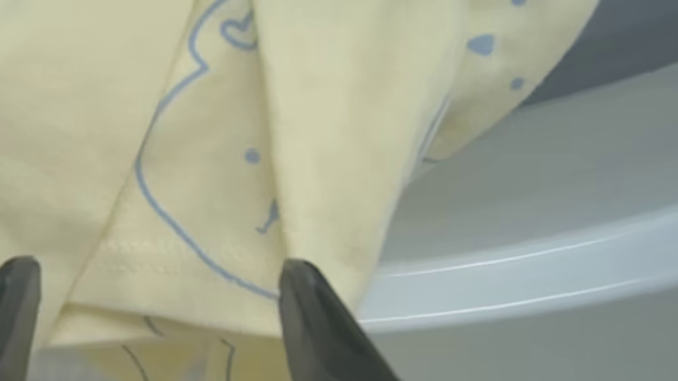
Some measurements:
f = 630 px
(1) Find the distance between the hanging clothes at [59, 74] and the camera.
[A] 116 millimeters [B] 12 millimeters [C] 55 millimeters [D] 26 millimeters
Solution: [A]
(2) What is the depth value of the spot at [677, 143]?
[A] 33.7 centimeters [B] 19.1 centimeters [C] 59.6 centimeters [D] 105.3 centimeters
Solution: [B]
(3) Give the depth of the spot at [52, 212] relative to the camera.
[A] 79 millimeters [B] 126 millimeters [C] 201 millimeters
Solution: [B]
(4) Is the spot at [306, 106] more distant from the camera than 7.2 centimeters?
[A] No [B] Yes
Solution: [B]
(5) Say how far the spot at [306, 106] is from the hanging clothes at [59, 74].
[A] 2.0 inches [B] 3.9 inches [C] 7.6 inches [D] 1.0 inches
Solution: [A]
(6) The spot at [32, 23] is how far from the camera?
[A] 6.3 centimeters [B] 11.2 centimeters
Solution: [B]
